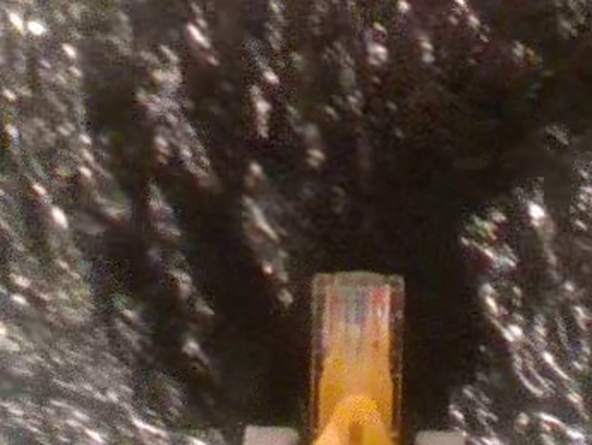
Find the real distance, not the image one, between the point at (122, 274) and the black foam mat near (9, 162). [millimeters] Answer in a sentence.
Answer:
The vector from the point at (122, 274) to the black foam mat near (9, 162) has a length of 19 mm.
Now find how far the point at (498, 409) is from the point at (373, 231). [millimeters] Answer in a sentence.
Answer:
In the real scene, the point at (373, 231) and the point at (498, 409) are separated by 32 mm, point to point.
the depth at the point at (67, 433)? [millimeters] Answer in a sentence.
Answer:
The point at (67, 433) sits 144 mm from the camera.
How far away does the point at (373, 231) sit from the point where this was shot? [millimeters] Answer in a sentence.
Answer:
Measured from the camera, the point at (373, 231) is 131 mm away.
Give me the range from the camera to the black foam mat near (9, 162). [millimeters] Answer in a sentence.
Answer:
The black foam mat near (9, 162) appears at a camera distance of 129 mm.
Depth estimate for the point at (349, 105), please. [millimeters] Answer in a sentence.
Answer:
The point at (349, 105) has a depth from the camera of 125 mm.
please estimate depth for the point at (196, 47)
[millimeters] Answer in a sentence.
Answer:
The z-distance from the camera to the point at (196, 47) is 122 mm.
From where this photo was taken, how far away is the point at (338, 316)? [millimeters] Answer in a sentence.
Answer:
The scene depth at the point at (338, 316) is 130 mm.
